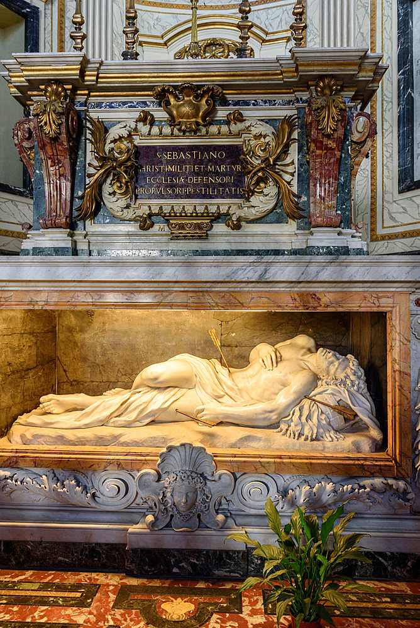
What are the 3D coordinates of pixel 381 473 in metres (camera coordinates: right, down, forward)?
(1.20, 1.12, 3.04)

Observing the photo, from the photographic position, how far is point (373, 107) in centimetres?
564

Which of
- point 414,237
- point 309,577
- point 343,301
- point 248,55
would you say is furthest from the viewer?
point 414,237

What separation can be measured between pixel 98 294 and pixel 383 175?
13.8ft

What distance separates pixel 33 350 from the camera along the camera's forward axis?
12.2 ft

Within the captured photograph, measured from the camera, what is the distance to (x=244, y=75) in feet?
11.3

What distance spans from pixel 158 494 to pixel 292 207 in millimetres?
2374

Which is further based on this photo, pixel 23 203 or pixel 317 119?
pixel 23 203

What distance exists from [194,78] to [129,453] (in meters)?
2.96

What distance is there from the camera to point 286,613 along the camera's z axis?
263cm

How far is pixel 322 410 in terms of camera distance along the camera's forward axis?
127 inches

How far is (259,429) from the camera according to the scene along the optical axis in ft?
10.8

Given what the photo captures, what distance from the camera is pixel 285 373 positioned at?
3336 mm

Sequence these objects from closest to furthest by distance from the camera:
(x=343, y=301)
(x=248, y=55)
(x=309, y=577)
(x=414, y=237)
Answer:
(x=309, y=577) < (x=343, y=301) < (x=248, y=55) < (x=414, y=237)

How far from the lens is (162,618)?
255 cm

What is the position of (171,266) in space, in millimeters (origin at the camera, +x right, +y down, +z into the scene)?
(-268, -335, 3074)

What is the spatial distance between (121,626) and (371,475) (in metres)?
1.85

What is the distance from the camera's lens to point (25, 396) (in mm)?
3641

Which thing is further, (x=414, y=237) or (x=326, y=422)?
(x=414, y=237)

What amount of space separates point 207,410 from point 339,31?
17.7 feet

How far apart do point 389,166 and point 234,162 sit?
2.98 m

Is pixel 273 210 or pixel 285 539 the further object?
pixel 273 210

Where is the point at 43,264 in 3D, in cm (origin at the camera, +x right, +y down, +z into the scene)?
(-121, -36, 315)
